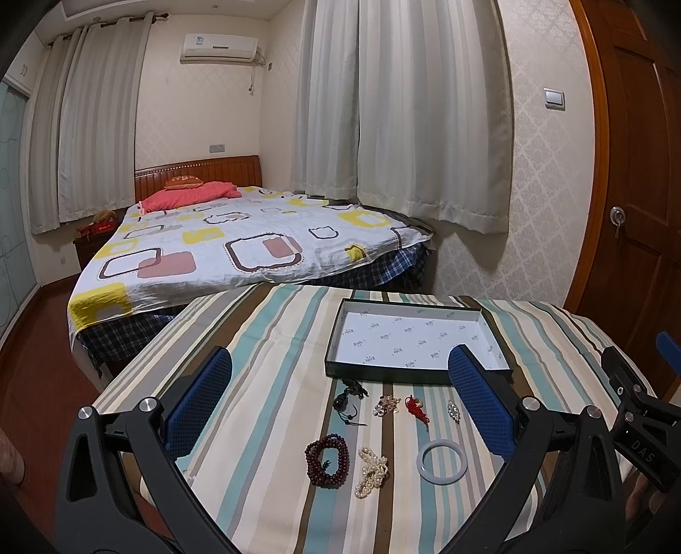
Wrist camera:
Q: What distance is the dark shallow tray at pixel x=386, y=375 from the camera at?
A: around 0.39 m
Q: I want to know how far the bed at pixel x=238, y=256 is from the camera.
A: around 0.81 m
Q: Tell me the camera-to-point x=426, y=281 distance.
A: around 1.34 m
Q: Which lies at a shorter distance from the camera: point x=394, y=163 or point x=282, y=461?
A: point x=282, y=461
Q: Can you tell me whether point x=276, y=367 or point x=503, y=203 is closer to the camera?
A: point x=276, y=367
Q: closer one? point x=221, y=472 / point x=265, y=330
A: point x=221, y=472
